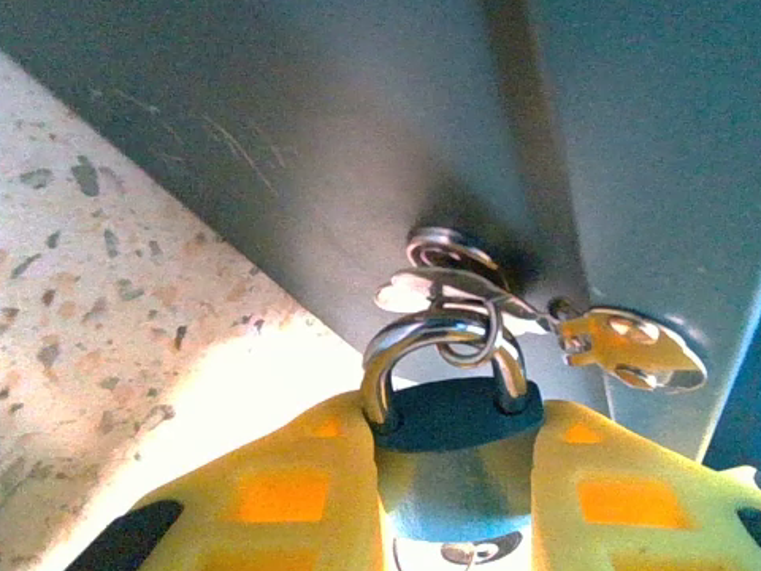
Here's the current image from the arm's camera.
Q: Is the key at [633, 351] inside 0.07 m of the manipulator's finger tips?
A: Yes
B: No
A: A
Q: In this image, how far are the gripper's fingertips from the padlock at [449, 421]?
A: 0.010 m
